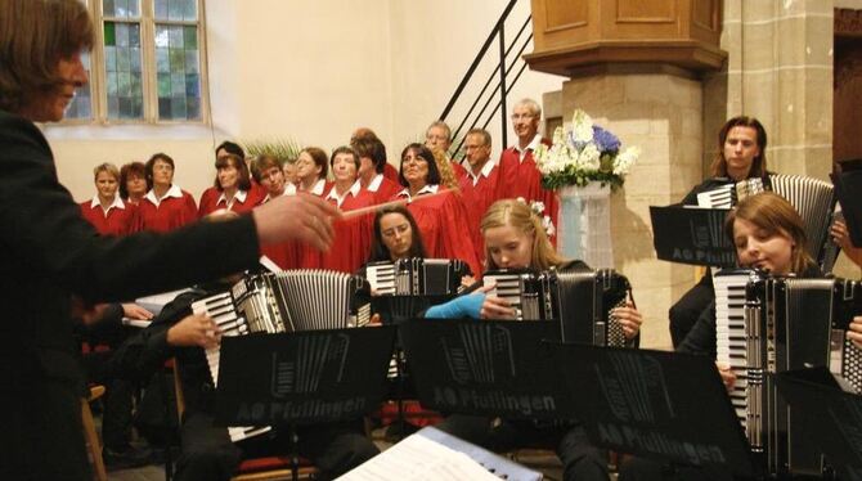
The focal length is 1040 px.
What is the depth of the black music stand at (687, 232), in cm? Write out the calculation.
Edges: (652, 233), (731, 238)
Real size ≈ 36.0 cm
Size in the image = sqrt((731 - 652)^2 + (238 - 233)^2) = 79 px
Distance from the camera = focal length * real size / size in the image = 1040 * 36.0 / 79 = 473.9 cm
